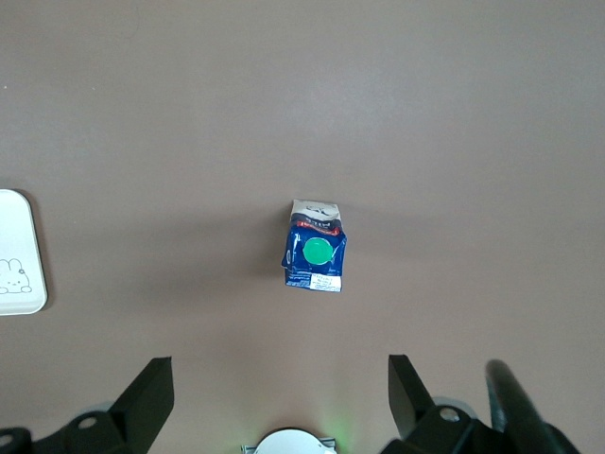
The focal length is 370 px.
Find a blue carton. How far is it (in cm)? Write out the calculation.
Position in the image: (314, 255)
Edges: (287, 242), (344, 249)
Size in pixels = sqrt((344 - 287)^2 + (249 - 242)^2) = 57 px
Physical size ≈ 7.0 cm
Depth = focal length * physical size / size in pixels = 370 * 7.0 / 57 = 45.4 cm
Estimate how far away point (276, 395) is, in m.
0.706
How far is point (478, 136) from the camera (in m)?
0.615
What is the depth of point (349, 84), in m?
0.591
